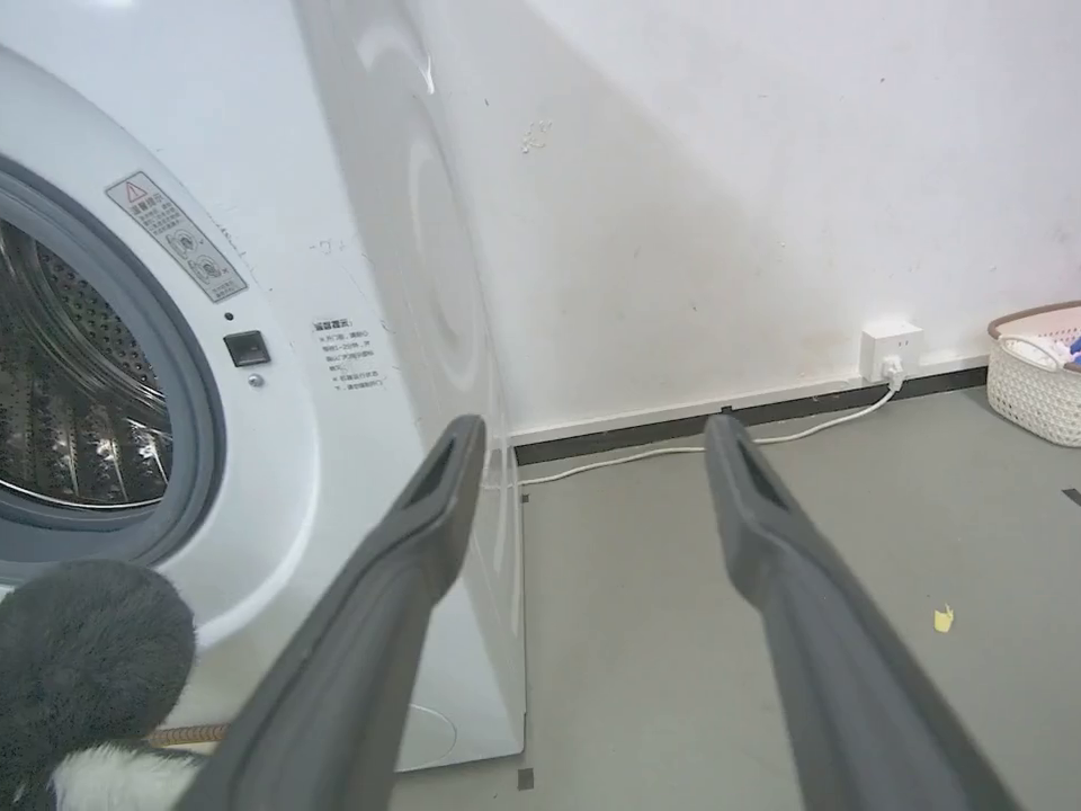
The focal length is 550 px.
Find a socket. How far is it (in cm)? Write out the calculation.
Pixel: (890, 336)
Edge pixels: (861, 351), (921, 351)
Size in the image = 921 - 861 = 60 px
Physical size ≈ 10.4 cm
Depth = focal length × physical size / size in the image = 550 × 10.4 / 60 = 95.3 cm
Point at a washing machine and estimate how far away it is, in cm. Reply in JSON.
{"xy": [179, 341], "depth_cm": 33.8}
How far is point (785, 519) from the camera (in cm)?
8.3
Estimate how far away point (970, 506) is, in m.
0.77
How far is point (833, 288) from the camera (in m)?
0.92
